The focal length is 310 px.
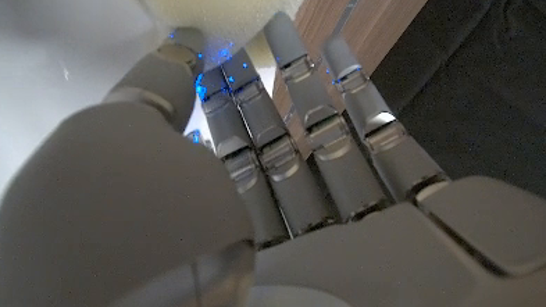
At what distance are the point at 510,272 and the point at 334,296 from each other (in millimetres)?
30

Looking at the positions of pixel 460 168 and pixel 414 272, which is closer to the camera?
pixel 414 272

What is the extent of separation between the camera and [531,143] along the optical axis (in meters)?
0.451

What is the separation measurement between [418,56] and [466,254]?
0.522 meters

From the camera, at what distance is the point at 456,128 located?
0.517 m

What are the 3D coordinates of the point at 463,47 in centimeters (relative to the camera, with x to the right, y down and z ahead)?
(28.4, -14.5, 45.8)

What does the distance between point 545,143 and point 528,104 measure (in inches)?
2.26

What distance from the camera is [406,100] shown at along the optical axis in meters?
0.557

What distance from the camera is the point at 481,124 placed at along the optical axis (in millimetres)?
487

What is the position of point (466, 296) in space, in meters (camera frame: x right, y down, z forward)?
(0.033, 0.022, 0.053)

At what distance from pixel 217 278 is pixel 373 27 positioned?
0.364 m

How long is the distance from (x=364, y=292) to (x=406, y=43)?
0.536m

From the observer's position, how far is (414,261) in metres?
0.059

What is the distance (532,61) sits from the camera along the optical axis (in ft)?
1.344

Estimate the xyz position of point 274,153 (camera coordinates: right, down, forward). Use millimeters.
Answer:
(0, 0, 107)

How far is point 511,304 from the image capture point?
2.00 inches

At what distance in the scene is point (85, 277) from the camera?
44mm

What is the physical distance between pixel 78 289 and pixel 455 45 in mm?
545

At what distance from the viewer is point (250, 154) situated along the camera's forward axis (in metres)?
0.110

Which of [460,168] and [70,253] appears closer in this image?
[70,253]

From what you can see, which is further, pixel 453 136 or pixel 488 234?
pixel 453 136
